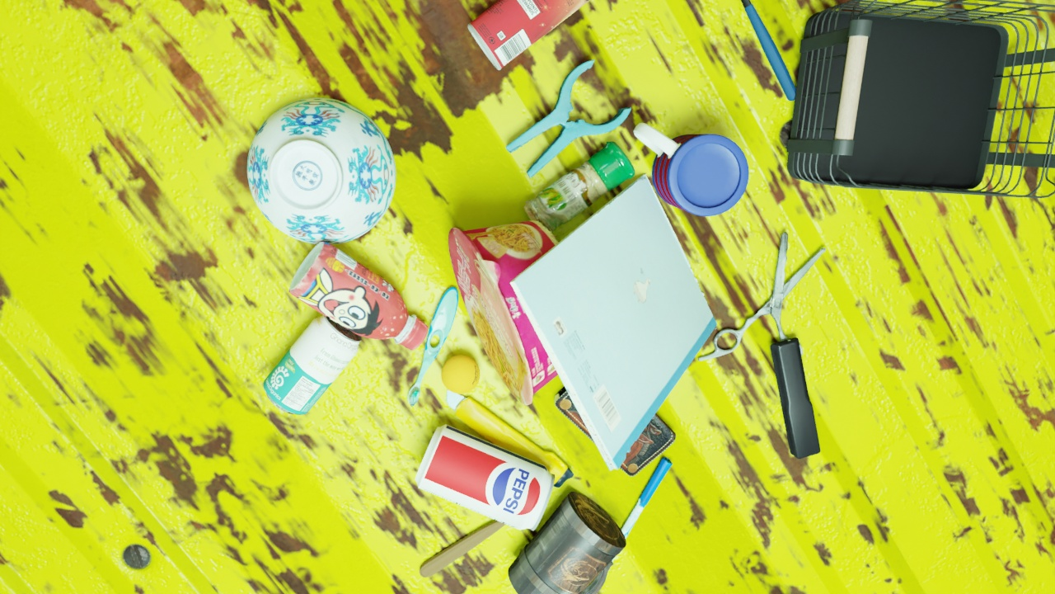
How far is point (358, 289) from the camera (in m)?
0.72
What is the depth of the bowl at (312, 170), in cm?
71.5
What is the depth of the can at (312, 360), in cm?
76.4
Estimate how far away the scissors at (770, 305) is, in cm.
79.3
